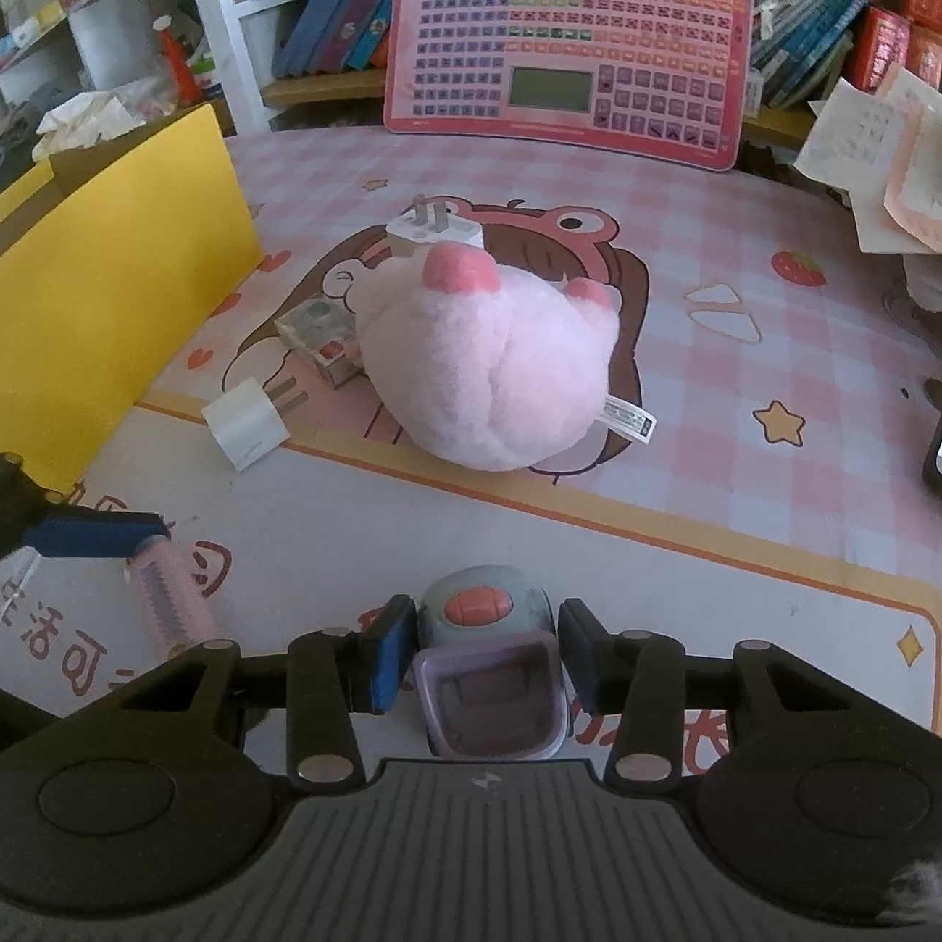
1. With y measured downward from the top of the image, whose center has the higher y number, the pink keyboard toy or the pink plush? Return JSON.
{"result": "the pink plush"}
2. If you edit the photo so the pink plush and the pink keyboard toy trade places, would the pink keyboard toy then be on the right or left of the pink plush? Return JSON.
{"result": "left"}
3. If a cursor that belongs on the pink plush sat on the pink keyboard toy instead, which way would it be off, right or left? Return JSON.
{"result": "right"}
4. If a second camera were placed far out along the first camera's view direction, facing back at it, which object would it see as closer, the pink plush or the pink keyboard toy? Return JSON.
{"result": "the pink keyboard toy"}
5. Cropping slivers off the image's upper edge, which object is lost sooner, the pink keyboard toy or the pink plush? Return JSON.
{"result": "the pink keyboard toy"}
